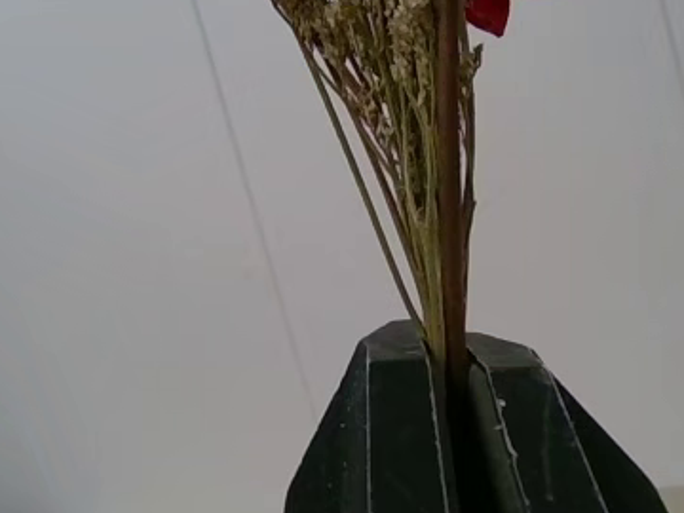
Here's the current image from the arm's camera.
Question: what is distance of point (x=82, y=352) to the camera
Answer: I'd estimate 84.9 centimetres.

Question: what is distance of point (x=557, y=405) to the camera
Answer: I'd estimate 7.1 centimetres.

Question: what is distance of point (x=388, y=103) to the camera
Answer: I'd estimate 9.1 centimetres.

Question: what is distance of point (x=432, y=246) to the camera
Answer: I'd estimate 8.5 centimetres.

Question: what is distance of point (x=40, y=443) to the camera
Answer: I'd estimate 90.1 centimetres.

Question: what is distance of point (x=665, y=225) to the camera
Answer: I'd estimate 55.5 centimetres.

